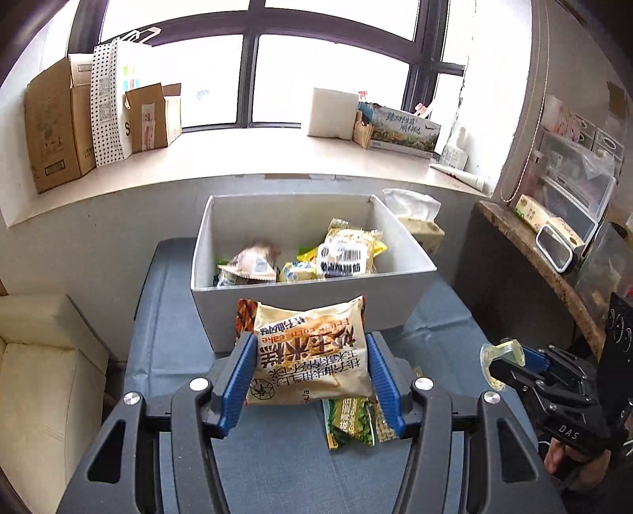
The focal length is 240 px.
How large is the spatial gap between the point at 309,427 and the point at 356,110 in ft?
2.843

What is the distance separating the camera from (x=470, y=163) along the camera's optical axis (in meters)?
0.647

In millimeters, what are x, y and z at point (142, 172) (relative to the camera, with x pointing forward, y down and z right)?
(408, -227, -377)

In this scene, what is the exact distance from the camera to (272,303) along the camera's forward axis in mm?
244

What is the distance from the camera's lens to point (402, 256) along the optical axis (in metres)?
0.352

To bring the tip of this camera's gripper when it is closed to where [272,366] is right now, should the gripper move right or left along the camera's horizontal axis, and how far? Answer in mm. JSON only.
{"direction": "left", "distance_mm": 20}

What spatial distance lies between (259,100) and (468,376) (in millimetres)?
1054

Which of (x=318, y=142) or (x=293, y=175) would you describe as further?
(x=318, y=142)

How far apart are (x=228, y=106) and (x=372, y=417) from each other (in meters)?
1.033

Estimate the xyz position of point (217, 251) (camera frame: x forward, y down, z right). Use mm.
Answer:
(406, -40, -168)

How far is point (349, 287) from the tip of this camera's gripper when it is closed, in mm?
133

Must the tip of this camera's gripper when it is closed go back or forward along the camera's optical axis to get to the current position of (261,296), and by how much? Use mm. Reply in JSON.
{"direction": "forward", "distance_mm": 104}

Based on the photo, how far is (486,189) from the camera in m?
0.612

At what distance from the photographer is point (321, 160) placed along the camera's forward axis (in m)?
0.525

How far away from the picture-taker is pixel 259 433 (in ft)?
0.735

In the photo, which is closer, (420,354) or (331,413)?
(331,413)

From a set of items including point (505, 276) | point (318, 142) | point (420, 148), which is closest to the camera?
point (318, 142)

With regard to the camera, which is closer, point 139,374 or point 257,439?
point 257,439

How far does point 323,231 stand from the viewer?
44.1cm

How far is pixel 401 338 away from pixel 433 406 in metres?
0.301

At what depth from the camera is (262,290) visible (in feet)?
0.751

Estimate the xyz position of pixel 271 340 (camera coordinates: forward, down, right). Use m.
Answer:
(0.119, 0.034, -0.020)

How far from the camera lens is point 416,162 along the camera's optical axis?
69.1cm

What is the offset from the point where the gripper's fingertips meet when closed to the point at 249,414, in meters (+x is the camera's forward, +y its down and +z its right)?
(0.109, 0.126, -0.071)

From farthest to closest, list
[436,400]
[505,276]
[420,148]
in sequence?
[505,276], [420,148], [436,400]

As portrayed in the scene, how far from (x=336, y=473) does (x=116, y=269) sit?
0.605m

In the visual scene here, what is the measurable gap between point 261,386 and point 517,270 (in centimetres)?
136.1
